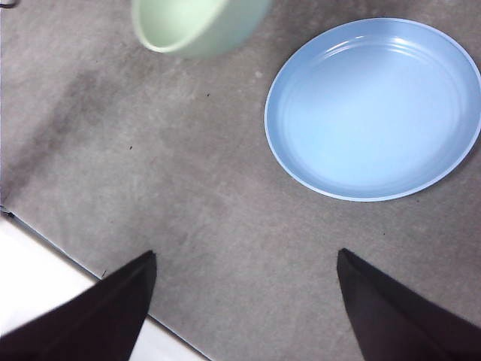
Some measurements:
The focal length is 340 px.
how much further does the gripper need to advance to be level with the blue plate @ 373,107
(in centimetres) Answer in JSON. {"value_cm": 24.7}
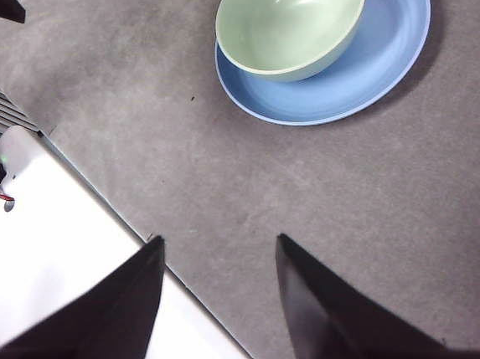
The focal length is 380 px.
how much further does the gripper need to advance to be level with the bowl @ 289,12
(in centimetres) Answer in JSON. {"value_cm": 32.5}
